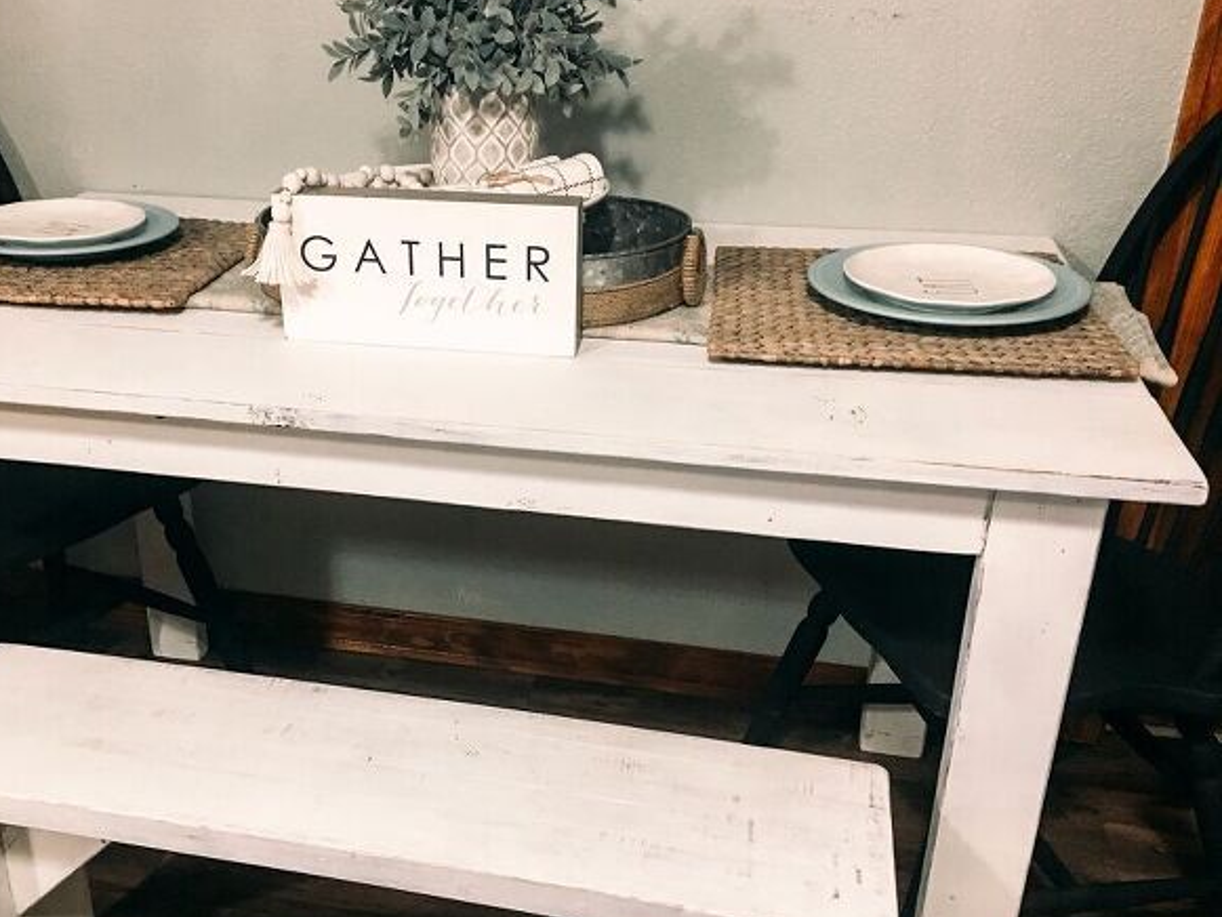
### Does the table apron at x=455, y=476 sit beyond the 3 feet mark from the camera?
yep

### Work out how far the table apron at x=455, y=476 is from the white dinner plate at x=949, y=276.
about 1.8 feet

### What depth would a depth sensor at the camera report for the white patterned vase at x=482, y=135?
about 6.5 feet

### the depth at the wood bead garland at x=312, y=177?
about 6.3 feet

